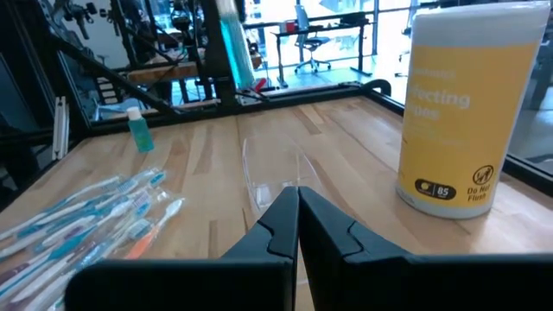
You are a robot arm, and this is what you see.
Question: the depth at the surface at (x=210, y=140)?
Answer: 58.9 centimetres

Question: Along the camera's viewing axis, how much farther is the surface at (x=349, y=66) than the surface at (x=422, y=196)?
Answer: 418.2 centimetres

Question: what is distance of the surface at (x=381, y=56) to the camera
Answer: 473.4 centimetres

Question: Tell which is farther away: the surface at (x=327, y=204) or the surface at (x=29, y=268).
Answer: the surface at (x=29, y=268)

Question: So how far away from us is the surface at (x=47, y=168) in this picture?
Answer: 54.7 centimetres

